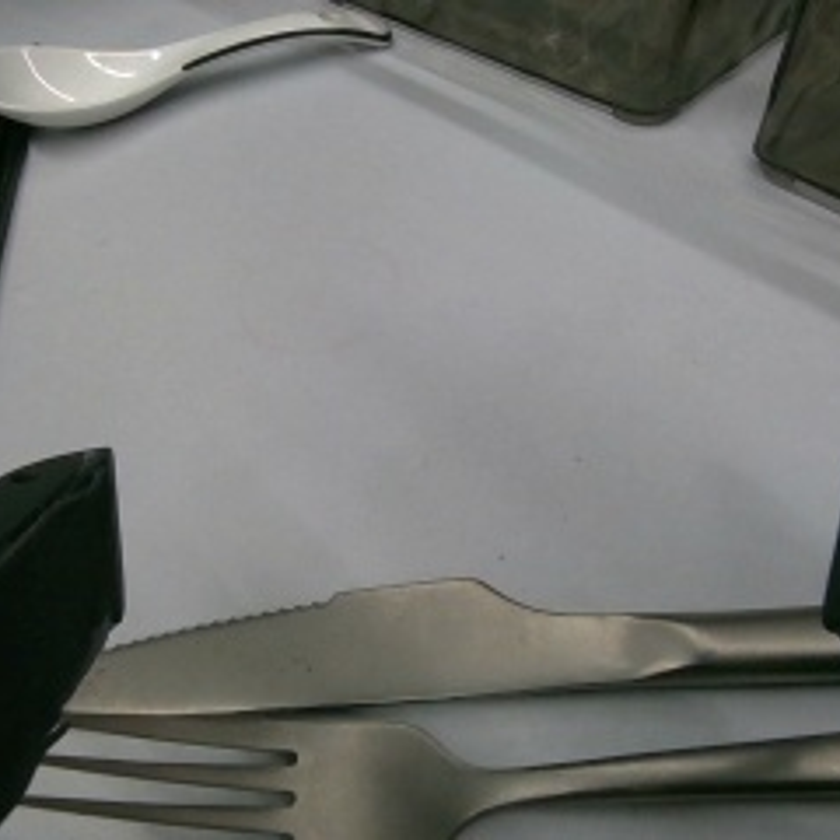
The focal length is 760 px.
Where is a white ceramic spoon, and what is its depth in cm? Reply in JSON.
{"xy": [54, 85], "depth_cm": 24.1}
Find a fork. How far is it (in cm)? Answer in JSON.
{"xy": [365, 782], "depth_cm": 11.5}
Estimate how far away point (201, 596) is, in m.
0.14
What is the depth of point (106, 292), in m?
0.20
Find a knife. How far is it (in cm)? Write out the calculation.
Position in the image: (435, 638)
Endpoints: (461, 578), (467, 694)
Size in the image = sqrt((467 - 461)^2 + (694 - 578)^2) = 116 px
Actual size: about 1.9 cm
Depth = focal length * actual size / size in the image = 760 * 1.9 / 116 = 12.4 cm
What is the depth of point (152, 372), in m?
0.17
